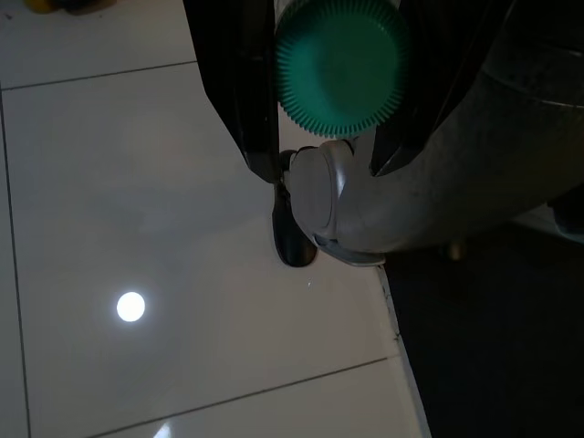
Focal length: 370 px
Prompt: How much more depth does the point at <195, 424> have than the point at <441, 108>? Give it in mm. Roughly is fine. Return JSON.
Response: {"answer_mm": 442}

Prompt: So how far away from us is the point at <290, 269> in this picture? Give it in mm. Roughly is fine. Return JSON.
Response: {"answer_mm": 586}

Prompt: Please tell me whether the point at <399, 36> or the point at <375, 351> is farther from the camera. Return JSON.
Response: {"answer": "point at <375, 351>"}

